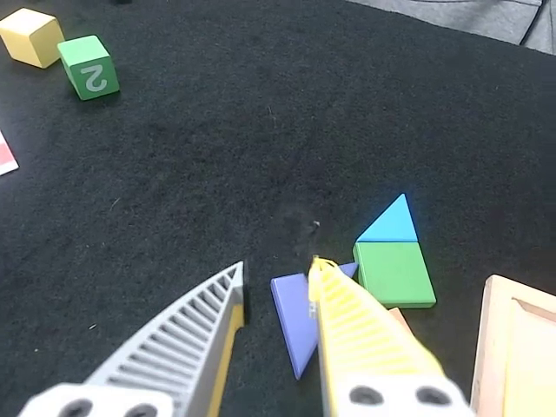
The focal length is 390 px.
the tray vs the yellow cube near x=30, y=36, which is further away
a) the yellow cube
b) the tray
a) the yellow cube

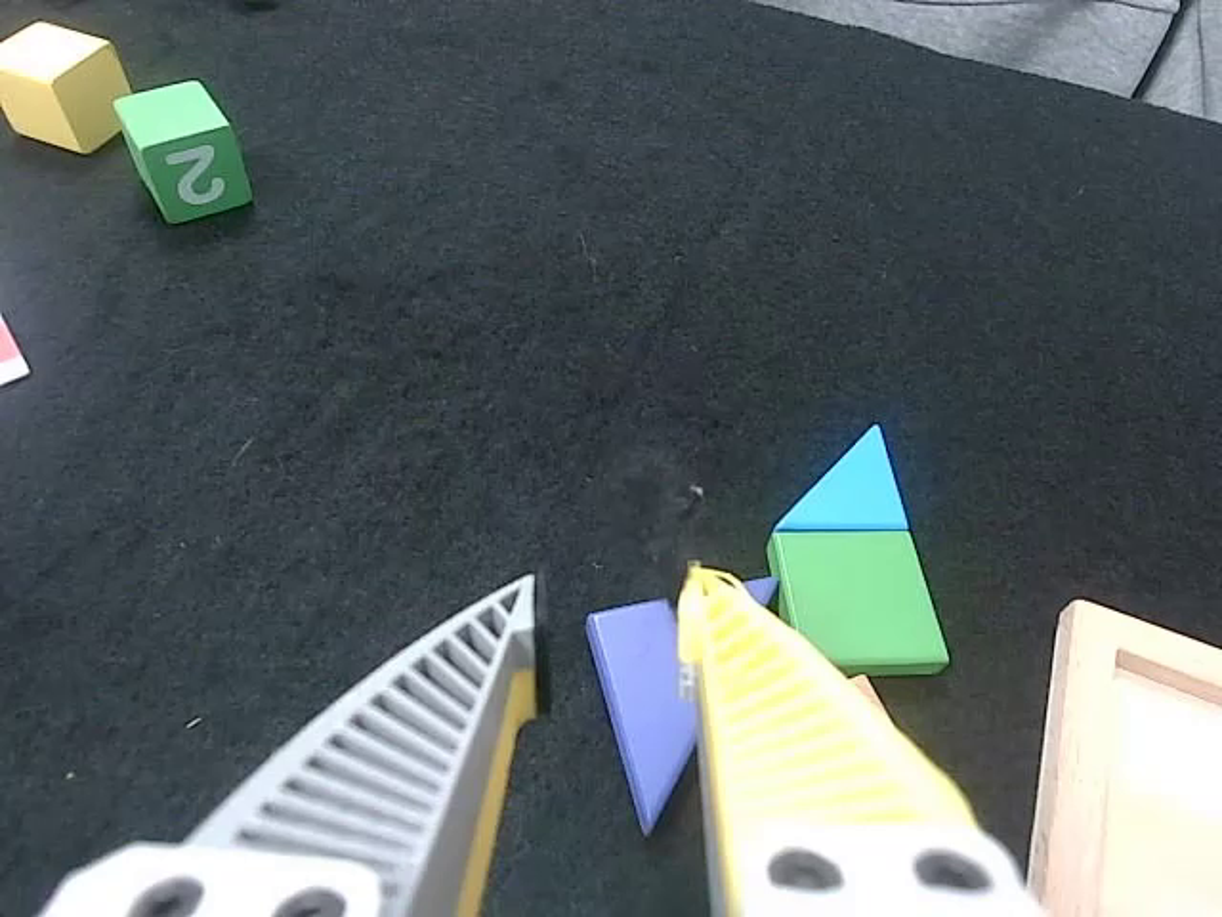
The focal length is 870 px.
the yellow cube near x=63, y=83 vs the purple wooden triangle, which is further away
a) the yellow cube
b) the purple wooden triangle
a) the yellow cube

